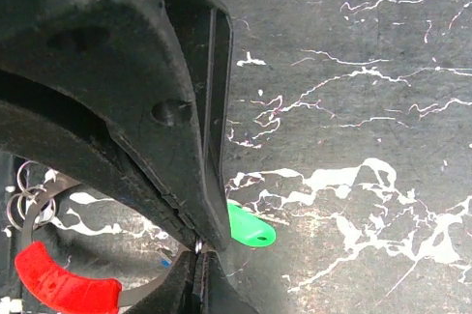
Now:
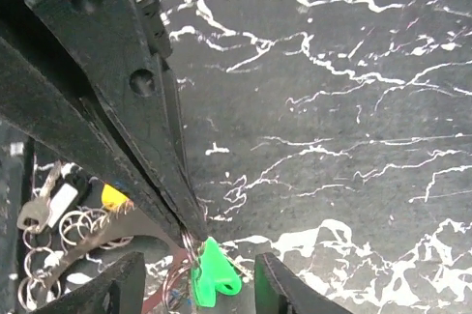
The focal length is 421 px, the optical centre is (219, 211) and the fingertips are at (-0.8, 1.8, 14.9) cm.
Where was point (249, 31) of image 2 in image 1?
out of view
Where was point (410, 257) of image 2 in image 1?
[458, 210]
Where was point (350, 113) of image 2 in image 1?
[418, 29]
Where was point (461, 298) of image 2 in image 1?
out of view
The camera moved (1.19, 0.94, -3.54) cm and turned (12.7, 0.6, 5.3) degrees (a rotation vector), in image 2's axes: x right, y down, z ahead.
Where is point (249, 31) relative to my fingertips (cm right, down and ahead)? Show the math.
Same point in image 1: out of view, so can't triangulate
Depth by eye: about 31.4 cm
Right of the camera = (x - centre x) * depth / focal length = (249 - 219) * 31.4 / 421 = 2.2 cm
Down from the camera = (y - centre y) * depth / focal length = (31 - 211) * 31.4 / 421 = -13.4 cm
From the fingertips = (right, down, depth) - fingertips = (2.2, -13.4, 31.4) - (-0.8, 1.8, 14.9) = (3.0, -15.2, 16.5) cm
Is that point where the fingertips would close? no
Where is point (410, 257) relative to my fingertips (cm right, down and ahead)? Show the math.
Same point in image 1: (458, 210)
Lens distortion: small
Without the rotation = (458, 210) rotated by (-12.7, -0.6, -5.3) degrees = (460, 282)
Disparity in x = 460 - 410 = 50 px
Pixels from centre = 460 - 219 = 241 px
Depth = (focal length * move right - pixels from centre * move ahead) / disparity = (421 * 1.19 - 241 * (-3.54)) / 50 = (500.99 - (-853.14)) / 50 = 1354.13 / 50 = 27.1 cm
Right of the camera: about 12.4 cm
Down from the camera: about 3.0 cm
From the fingertips = (right, down, depth) - fingertips = (12.4, 3.0, 27.1) - (-0.8, 1.8, 14.9) = (13.2, 1.2, 12.2) cm
Is that point where the fingertips would close? no
